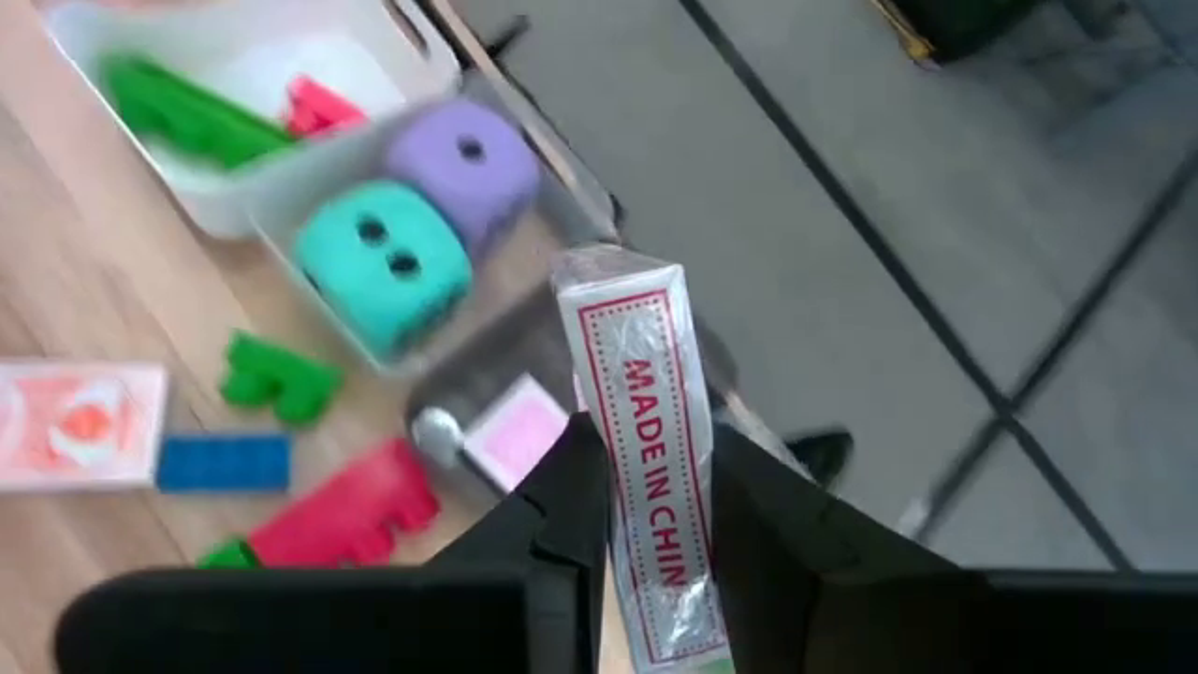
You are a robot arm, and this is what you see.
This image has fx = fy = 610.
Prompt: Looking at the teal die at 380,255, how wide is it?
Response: 0.092 m

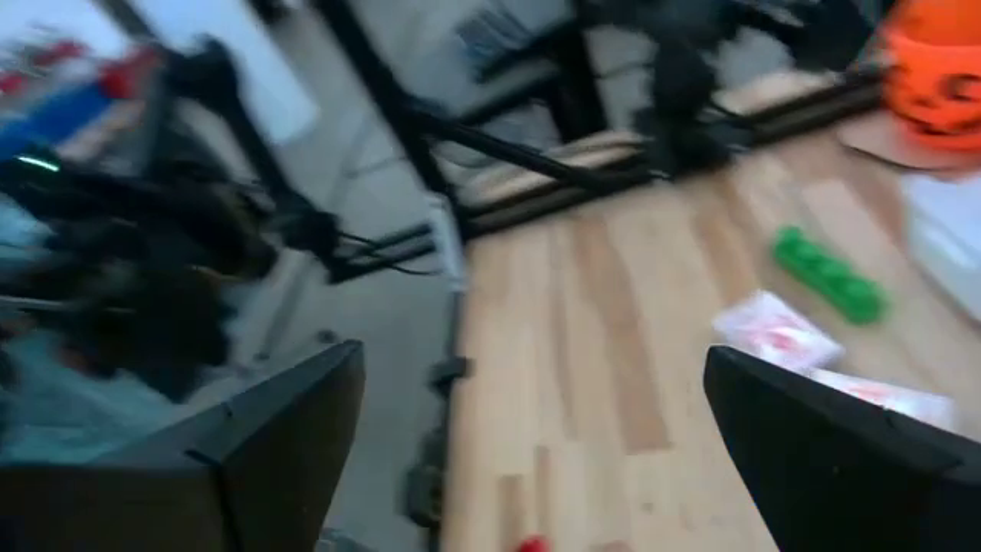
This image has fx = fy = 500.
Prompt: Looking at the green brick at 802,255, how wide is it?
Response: 0.037 m

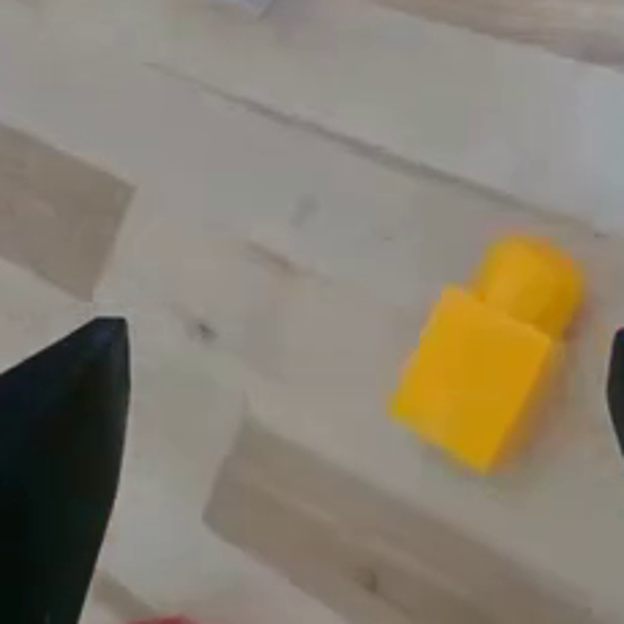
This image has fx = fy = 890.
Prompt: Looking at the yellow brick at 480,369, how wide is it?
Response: 0.032 m

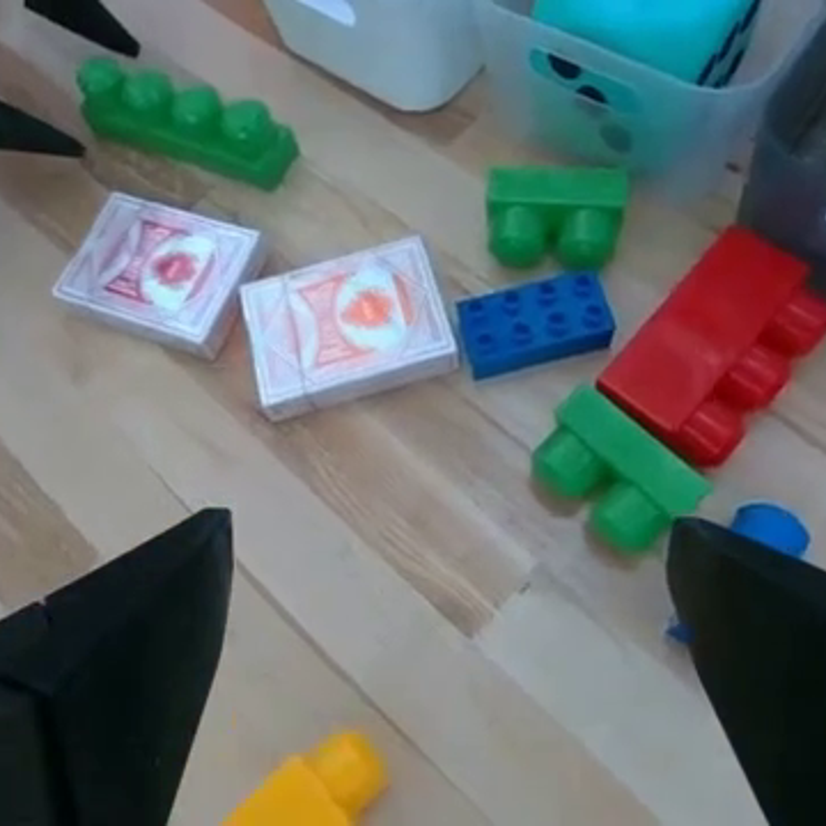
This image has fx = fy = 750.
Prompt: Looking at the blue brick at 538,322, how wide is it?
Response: 0.035 m

